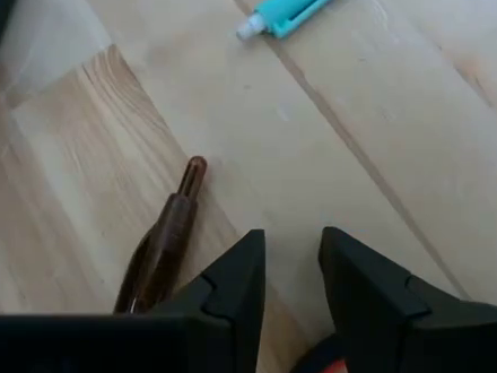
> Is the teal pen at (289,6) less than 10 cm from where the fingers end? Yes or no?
Yes.
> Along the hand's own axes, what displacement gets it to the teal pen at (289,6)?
Left by 0.2 cm / up by 6.9 cm / forward by 3.7 cm.
